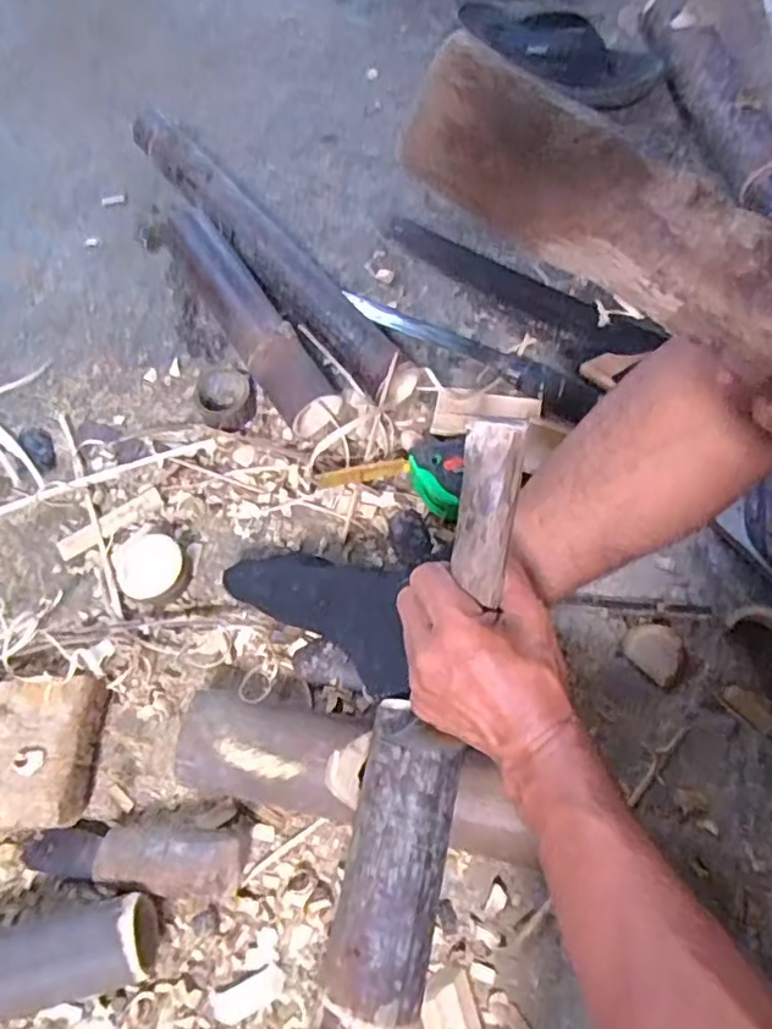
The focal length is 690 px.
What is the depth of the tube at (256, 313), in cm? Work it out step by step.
Edge pixels: (173, 211), (325, 428)
Real size across the line of sight ≈ 28.9 cm
Apparent size = √((325 - 173)² + (428 - 211)²) = 265 px
Distance = focal length · real size / apparent size = 690 · 28.9 / 265 = 75.2 cm
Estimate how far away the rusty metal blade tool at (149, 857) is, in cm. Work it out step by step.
Edge pixels: (23, 851), (244, 868)
Real size across the line of sight ≈ 17.4 cm
Apparent size = √((244 - 23)² + (868 - 851)²) = 222 px
Distance = focal length · real size / apparent size = 690 · 17.4 / 222 = 54.1 cm
